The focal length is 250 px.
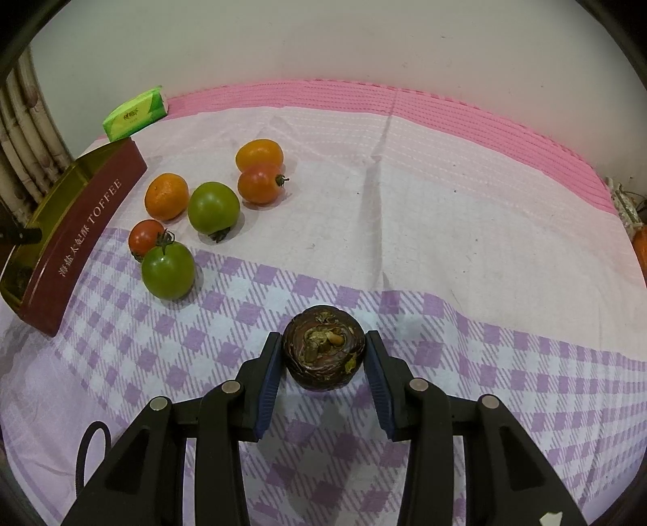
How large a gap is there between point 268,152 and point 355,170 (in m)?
0.075

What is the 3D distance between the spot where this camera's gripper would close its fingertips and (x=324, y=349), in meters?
0.028

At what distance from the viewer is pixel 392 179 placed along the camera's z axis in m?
0.191

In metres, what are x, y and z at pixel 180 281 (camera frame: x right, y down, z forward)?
(-0.082, 0.004, 0.128)

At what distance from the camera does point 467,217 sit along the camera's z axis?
17.1 cm

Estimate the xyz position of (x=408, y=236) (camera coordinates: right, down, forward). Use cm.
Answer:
(5.8, -2.6, 15.9)

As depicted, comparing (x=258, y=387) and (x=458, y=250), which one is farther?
(x=458, y=250)

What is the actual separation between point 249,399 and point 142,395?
97 mm

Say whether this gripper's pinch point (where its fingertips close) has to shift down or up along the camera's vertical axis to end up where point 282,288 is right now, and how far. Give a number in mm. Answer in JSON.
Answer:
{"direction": "up", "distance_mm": 28}

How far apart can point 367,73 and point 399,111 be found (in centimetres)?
14.3

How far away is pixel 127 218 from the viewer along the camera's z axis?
18.6 centimetres

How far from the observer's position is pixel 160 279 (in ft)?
0.399

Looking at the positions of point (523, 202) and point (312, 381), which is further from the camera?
point (523, 202)

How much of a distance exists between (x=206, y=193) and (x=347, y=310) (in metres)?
0.116

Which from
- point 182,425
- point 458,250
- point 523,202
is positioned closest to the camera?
point 182,425

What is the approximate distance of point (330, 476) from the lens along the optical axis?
0.294 feet

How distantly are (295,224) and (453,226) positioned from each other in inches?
4.58

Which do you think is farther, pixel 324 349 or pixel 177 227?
pixel 177 227

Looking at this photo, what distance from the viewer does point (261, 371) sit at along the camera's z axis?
8.7 cm

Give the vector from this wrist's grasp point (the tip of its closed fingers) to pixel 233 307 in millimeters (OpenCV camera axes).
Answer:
(-53, -17, 9)

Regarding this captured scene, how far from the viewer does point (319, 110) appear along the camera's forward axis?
0.272 metres

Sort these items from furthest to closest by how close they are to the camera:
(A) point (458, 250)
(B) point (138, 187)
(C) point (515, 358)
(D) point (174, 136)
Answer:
(D) point (174, 136) → (B) point (138, 187) → (A) point (458, 250) → (C) point (515, 358)

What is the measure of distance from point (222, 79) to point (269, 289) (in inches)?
19.99

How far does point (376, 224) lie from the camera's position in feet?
0.544

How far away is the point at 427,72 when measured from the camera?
0.947ft

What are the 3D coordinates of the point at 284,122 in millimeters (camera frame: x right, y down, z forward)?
(-44, -180, 255)

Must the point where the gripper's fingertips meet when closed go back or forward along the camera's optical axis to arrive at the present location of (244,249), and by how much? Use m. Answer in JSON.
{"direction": "forward", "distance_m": 0.031}
